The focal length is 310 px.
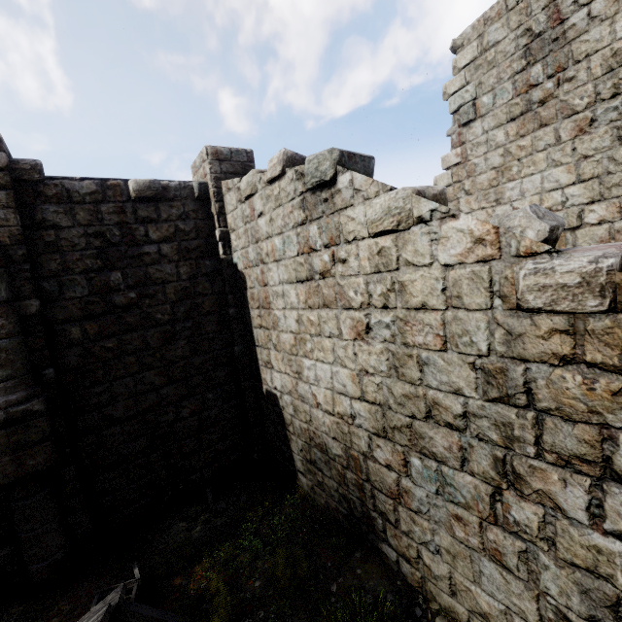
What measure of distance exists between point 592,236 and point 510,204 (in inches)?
68.7

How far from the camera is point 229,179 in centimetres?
792

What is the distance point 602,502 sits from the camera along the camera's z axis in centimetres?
258

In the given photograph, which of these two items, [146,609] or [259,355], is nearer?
[146,609]

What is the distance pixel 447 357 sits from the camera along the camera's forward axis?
348 cm

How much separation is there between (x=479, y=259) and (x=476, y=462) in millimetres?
2200

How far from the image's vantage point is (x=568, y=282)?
2459mm

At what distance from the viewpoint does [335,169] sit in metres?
4.32

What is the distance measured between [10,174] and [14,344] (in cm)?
313

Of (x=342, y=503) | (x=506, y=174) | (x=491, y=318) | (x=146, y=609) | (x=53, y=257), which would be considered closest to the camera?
(x=491, y=318)

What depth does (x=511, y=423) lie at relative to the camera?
3.05m

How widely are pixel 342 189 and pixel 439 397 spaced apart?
118 inches

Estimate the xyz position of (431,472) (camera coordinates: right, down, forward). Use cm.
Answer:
(152, 205, 395)

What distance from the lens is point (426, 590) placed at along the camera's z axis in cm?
439

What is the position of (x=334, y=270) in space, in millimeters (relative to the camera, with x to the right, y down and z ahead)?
(363, -615, 4742)

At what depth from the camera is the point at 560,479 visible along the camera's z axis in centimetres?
280

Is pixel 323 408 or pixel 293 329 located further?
pixel 293 329

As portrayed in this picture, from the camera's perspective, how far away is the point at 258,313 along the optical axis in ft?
23.8

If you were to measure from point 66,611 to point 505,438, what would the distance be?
7.46 m

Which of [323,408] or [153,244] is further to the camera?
[153,244]

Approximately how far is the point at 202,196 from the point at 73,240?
2911 mm

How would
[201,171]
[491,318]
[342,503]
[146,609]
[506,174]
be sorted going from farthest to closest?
[201,171], [506,174], [342,503], [146,609], [491,318]

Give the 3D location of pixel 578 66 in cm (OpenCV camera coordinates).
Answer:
(483, -441, 561)
